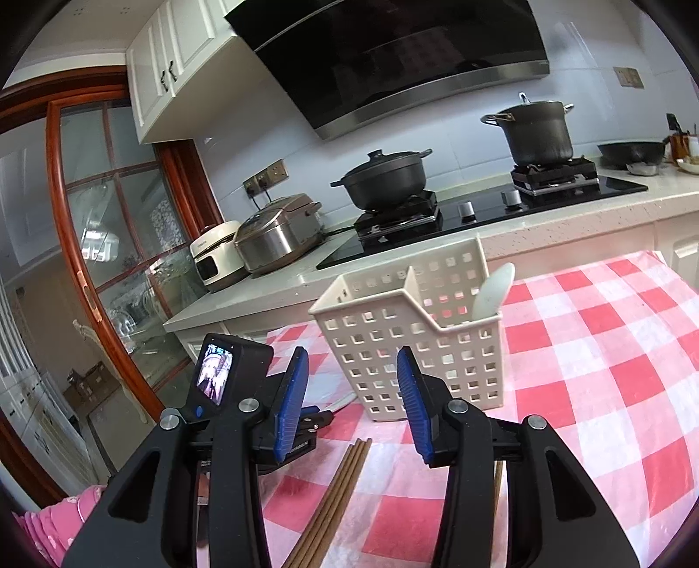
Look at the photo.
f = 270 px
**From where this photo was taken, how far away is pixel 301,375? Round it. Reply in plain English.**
In camera coordinates, pixel 301,375 has a depth of 11 centimetres.

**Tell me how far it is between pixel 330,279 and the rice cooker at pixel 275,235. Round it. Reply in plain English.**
Between pixel 330,279 and the rice cooker at pixel 275,235, the distance is 38 centimetres.

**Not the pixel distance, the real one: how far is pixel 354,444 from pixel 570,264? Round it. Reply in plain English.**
The 3D distance between pixel 354,444 and pixel 570,264 comes to 44 centimetres.

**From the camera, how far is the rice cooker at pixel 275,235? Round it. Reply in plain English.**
In camera coordinates, the rice cooker at pixel 275,235 has a depth of 81 centimetres.

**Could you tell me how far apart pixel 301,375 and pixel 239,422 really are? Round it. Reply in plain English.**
The segment joining pixel 301,375 and pixel 239,422 has a length of 4 centimetres.

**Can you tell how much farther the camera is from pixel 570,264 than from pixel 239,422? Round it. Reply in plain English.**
The range offset of pixel 570,264 beyond pixel 239,422 is 28 centimetres.

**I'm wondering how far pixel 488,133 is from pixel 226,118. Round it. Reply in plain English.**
In the real scene, pixel 226,118 and pixel 488,133 are separated by 118 centimetres, point to point.

